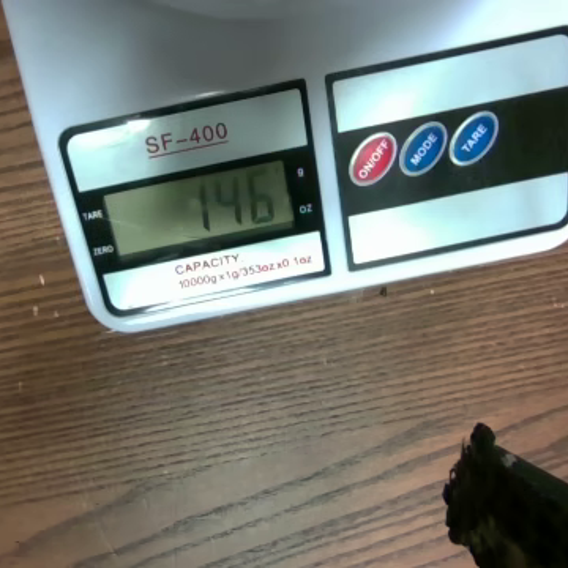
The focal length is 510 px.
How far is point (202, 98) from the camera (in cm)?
13.7
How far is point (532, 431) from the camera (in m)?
0.183
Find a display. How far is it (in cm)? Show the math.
Position in the image: (226, 204)
Edge pixels: (113, 227), (288, 193)
Size in pixels = sqrt((288 - 113)^2 + (227 - 193)^2) = 178 px
Actual size: about 5.1 cm
Distance = focal length * actual size / size in pixels = 510 * 5.1 / 178 = 14.6 cm
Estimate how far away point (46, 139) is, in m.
0.139
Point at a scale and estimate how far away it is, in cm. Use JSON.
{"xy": [306, 149], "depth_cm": 14.2}
